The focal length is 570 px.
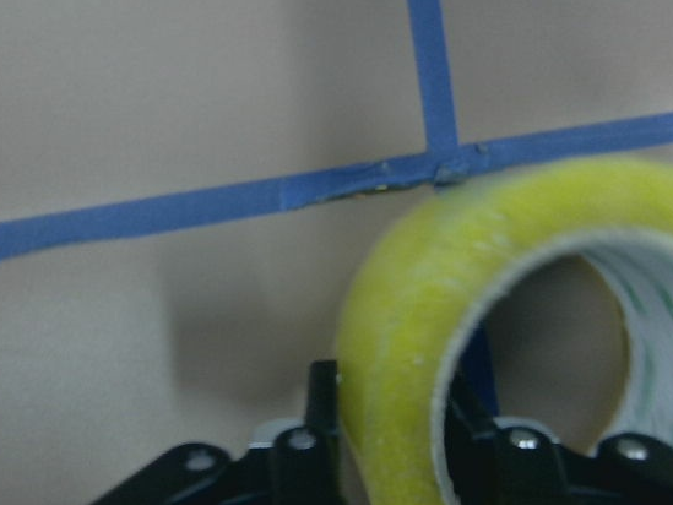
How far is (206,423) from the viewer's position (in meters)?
0.163

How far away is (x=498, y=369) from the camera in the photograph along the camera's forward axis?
17.6 cm

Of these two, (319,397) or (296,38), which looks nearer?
(319,397)

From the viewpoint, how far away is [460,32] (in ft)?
0.567

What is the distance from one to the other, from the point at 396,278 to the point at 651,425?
9.6cm

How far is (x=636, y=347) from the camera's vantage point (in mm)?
169

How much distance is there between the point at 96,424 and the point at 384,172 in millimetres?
108

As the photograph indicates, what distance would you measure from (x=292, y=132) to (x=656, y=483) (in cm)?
12.1

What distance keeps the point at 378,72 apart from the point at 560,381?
4.40 inches

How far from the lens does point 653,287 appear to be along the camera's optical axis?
0.485 feet

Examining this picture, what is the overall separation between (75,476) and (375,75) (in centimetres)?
14.1

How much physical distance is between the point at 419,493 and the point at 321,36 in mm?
124

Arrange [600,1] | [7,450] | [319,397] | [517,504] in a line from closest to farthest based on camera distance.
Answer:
[517,504] < [319,397] < [7,450] < [600,1]

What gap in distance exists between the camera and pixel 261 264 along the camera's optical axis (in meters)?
0.165

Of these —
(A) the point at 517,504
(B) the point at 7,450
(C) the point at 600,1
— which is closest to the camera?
(A) the point at 517,504

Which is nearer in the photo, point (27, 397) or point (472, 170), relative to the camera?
point (27, 397)

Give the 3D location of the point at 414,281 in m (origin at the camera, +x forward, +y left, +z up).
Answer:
(0.115, -0.016, -0.006)

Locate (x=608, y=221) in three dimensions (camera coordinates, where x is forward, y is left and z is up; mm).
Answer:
(117, -56, 6)

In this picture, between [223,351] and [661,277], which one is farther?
[223,351]

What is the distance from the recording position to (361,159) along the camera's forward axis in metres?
0.170

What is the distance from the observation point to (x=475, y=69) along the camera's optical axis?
0.174m

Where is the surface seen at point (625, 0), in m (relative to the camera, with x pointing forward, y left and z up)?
(0.182, -0.092, 0.081)

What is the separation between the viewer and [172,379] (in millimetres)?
161
